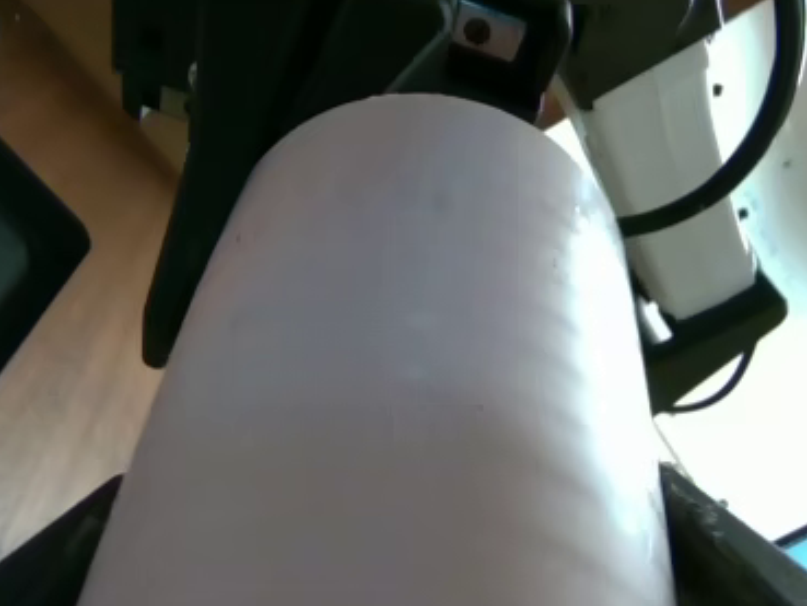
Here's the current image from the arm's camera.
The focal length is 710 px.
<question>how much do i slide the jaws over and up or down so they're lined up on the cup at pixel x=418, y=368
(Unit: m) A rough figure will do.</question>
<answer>right by 0.00 meters, up by 0.03 meters</answer>
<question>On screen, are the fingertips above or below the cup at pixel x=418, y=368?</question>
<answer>below</answer>
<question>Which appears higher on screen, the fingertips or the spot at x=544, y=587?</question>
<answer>the fingertips</answer>
